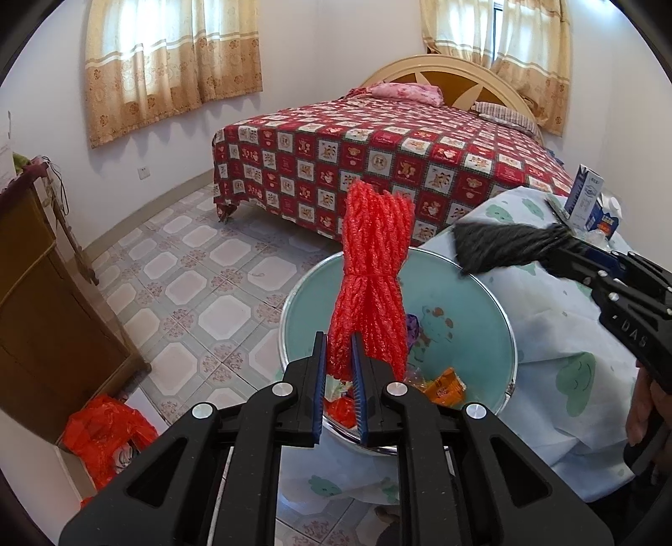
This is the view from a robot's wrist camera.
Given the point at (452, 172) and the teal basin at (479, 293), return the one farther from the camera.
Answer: point at (452, 172)
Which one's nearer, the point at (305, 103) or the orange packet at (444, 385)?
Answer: orange packet at (444, 385)
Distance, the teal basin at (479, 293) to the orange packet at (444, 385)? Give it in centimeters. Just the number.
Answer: 10.8
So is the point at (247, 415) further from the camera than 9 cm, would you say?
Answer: No.
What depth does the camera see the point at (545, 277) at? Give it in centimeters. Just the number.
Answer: 24.0
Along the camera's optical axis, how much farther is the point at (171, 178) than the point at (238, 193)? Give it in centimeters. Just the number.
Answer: 36.6
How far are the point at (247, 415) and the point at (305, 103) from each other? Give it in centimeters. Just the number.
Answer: 310.3
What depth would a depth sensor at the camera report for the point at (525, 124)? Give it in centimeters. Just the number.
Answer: 144.3
